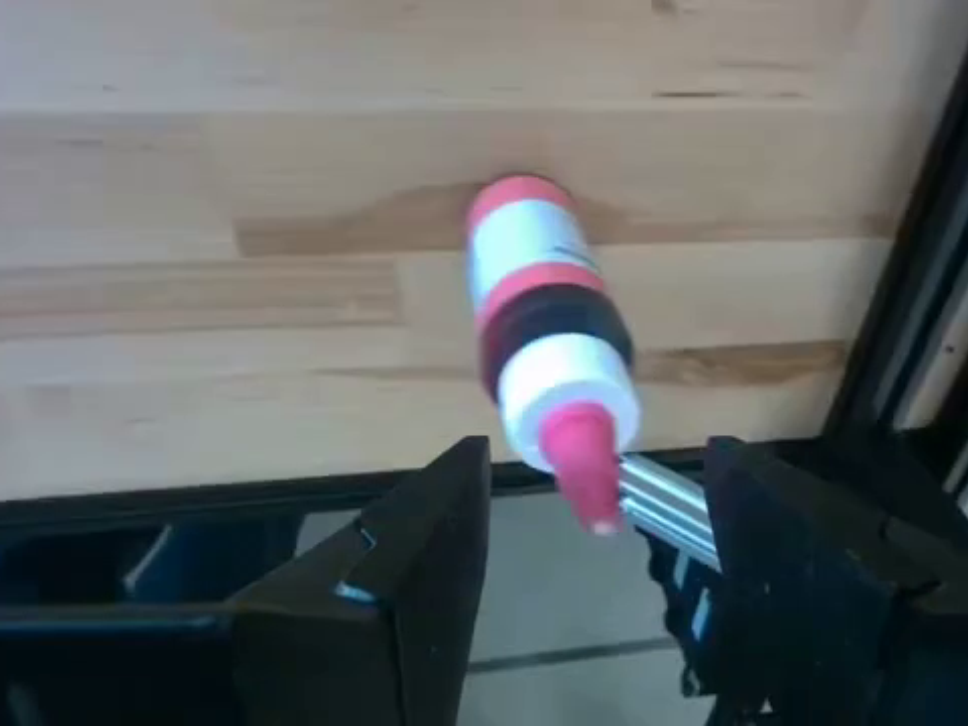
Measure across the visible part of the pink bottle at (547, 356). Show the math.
Real span: about 3.5 cm
Edges: (483, 367), (631, 344)
Apparent span = sqrt((631 - 483)^2 + (367 - 344)^2) = 150 px
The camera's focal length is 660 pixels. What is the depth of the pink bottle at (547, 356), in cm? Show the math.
Depth = focal length * real span / apparent span = 660 * 3.5 / 150 = 15.4 cm
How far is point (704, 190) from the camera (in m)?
0.21
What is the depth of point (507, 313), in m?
0.15
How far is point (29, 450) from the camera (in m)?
0.23
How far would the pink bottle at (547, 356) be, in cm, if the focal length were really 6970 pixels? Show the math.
Depth = focal length * real span / apparent span = 6970 * 3.5 / 150 = 162.6 cm
